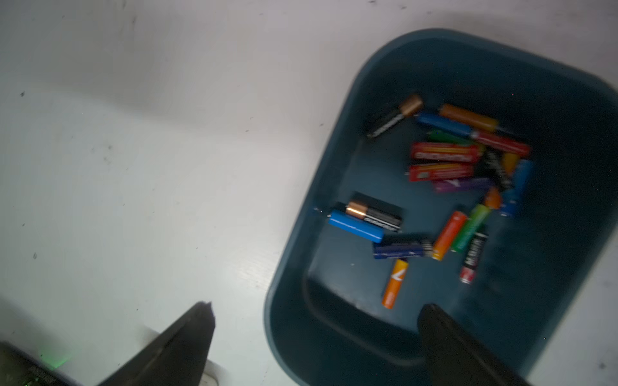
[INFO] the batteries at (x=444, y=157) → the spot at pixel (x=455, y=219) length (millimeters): 49
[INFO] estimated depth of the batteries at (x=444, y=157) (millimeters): 178
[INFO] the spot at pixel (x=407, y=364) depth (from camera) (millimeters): 197
